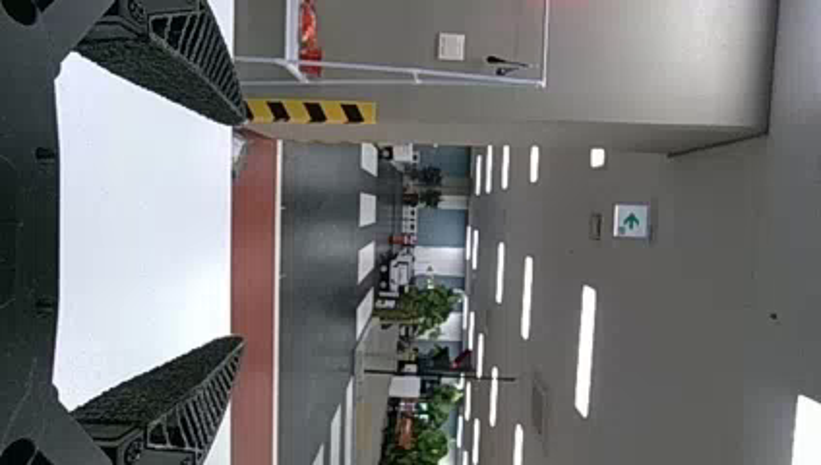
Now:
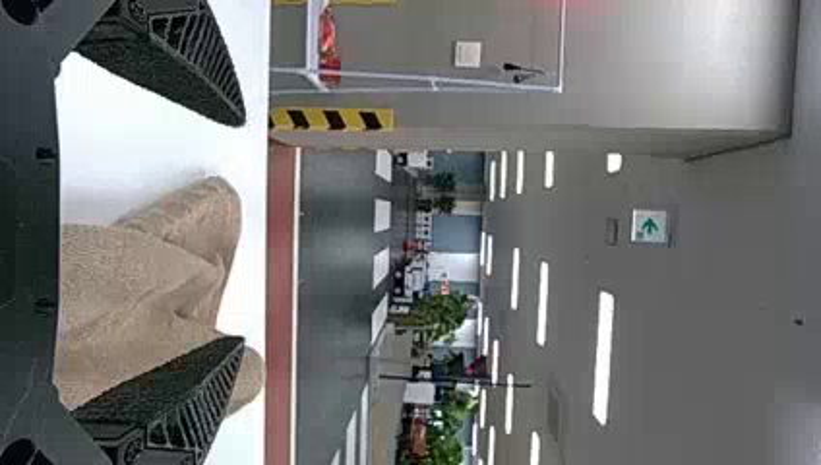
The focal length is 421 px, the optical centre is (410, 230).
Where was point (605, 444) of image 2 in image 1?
[587, 438]
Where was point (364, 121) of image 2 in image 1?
[346, 113]
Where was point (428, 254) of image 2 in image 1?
[414, 249]
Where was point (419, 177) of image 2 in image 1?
[405, 171]
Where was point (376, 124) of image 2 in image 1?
[358, 117]
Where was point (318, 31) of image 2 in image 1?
[298, 21]
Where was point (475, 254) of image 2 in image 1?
[461, 249]
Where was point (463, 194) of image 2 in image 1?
[449, 189]
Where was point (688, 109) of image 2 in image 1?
[670, 105]
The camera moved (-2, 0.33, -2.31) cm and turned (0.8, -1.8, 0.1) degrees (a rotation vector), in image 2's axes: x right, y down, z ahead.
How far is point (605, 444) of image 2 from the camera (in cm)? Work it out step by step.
Same point in image 1: (587, 438)
Lens distortion: small
With the camera's turn undone = (587, 438) rotated by (-0.8, 1.8, -0.1) degrees = (604, 448)
Parallax in y = 448 - 444 = 4 px, too small to triangulate
Depth by eye: about 390.3 cm
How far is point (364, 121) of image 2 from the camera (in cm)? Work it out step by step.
Same point in image 1: (346, 113)
Lens distortion: small
With the camera's turn undone = (346, 113) rotated by (-0.8, 1.8, -0.1) degrees = (359, 120)
Parallax in x = 359 - 364 = -5 px, too small to triangulate
Depth by eye: about 213.8 cm
